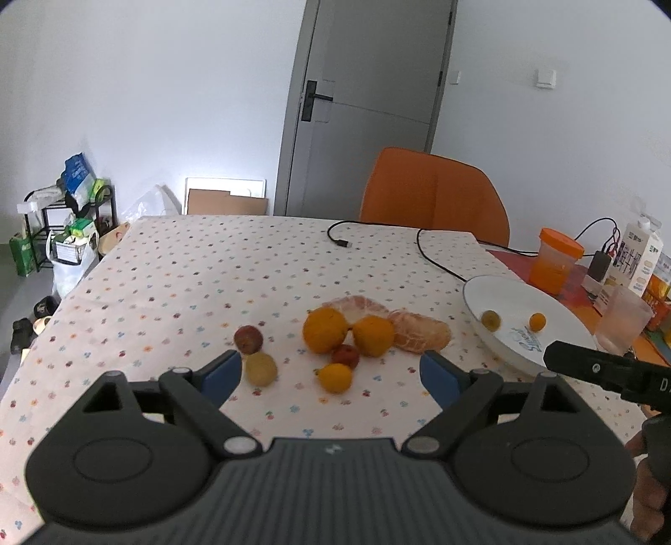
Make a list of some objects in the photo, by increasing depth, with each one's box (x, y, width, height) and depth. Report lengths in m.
1. green-brown round fruit: [245, 352, 33, 35]; 0.229 m
2. orange fruit: [317, 363, 36, 31]; 0.238 m
3. green-brown round fruit: [234, 325, 29, 30]; 0.257 m
4. orange fruit: [302, 307, 47, 47]; 0.267 m
5. orange fruit: [352, 315, 43, 42]; 0.278 m
6. peeled citrus fruit: [388, 310, 64, 44]; 0.295 m
7. peeled citrus fruit: [480, 310, 21, 22]; 0.326 m
8. peeled citrus fruit: [322, 295, 67, 29]; 0.327 m
9. orange fruit: [529, 313, 17, 19]; 0.351 m
10. white plate: [463, 275, 133, 101]; 0.397 m
11. orange-lidded plastic container: [529, 228, 55, 67]; 0.469 m
12. orange chair: [360, 148, 150, 98]; 0.782 m
13. brown cardboard box: [187, 189, 81, 26]; 1.563 m

